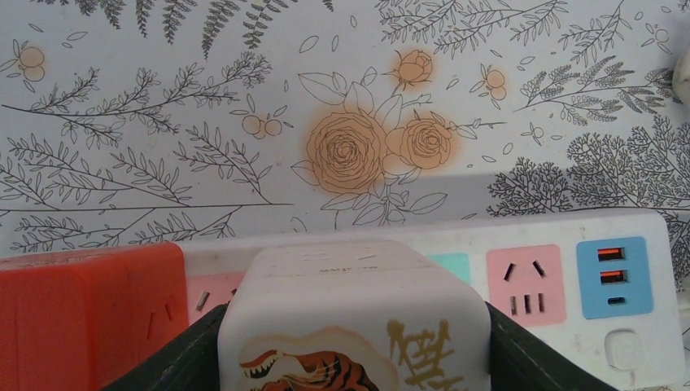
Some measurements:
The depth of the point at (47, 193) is 16 centimetres.
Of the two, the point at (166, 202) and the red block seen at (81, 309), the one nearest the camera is the red block seen at (81, 309).
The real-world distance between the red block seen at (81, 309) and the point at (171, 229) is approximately 9 centimetres.
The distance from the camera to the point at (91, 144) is 16 centimetres.
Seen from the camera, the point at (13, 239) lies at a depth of 16 centimetres.
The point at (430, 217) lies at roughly 18 centimetres from the camera.
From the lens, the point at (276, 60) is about 17 centimetres away.
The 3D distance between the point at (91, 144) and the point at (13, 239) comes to 5 centimetres.
